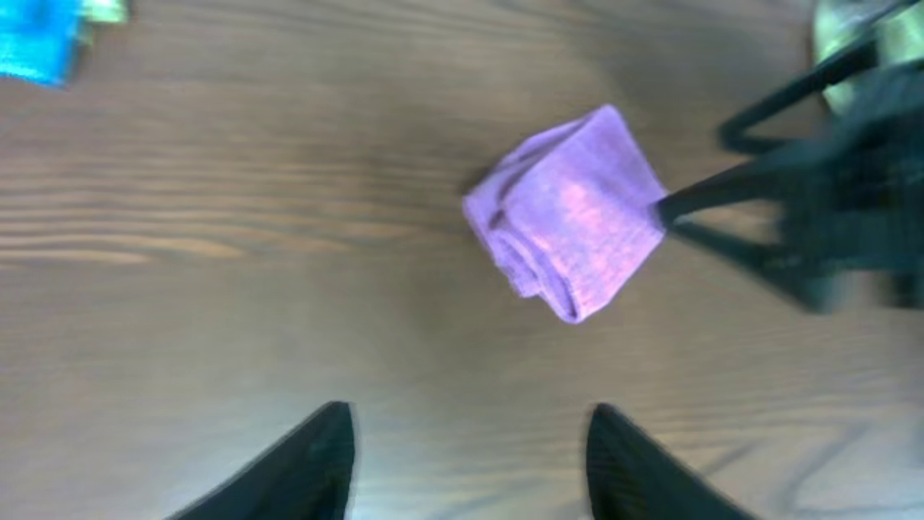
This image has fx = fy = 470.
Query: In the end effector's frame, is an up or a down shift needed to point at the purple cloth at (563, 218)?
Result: down
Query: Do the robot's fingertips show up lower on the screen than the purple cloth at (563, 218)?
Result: yes
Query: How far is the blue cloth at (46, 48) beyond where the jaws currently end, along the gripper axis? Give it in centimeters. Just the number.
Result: 28.2
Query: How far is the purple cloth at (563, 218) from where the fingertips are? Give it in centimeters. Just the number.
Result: 26.3
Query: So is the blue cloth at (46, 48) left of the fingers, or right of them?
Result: left
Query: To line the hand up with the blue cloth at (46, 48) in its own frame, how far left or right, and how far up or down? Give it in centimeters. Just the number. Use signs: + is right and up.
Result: [-29.0, 6.3]
